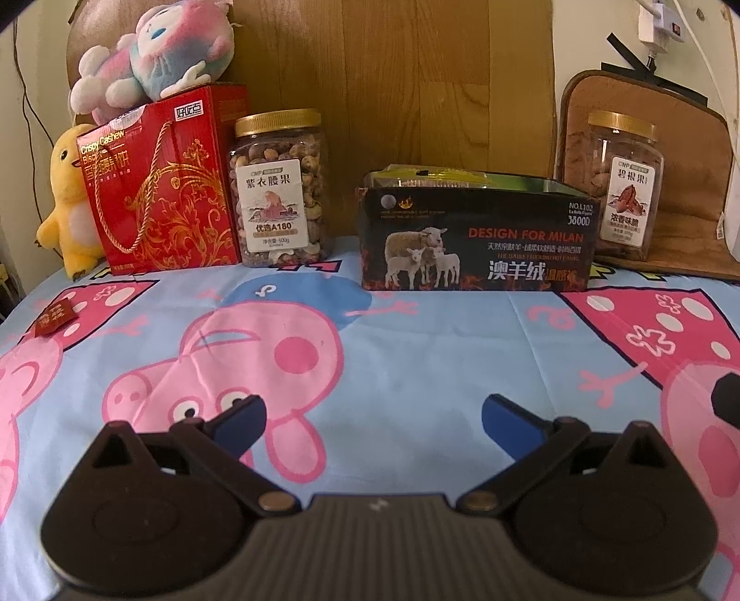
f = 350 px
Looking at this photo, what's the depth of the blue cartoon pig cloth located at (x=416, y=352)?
Approximately 8.2 inches.
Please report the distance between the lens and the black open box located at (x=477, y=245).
9.9 inches, roughly.
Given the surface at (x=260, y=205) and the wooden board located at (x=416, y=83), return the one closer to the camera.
the surface at (x=260, y=205)
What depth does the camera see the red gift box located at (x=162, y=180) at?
Around 11.3 inches.
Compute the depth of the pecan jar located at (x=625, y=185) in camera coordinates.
The camera is 11.1 inches from the pecan jar located at (x=625, y=185).
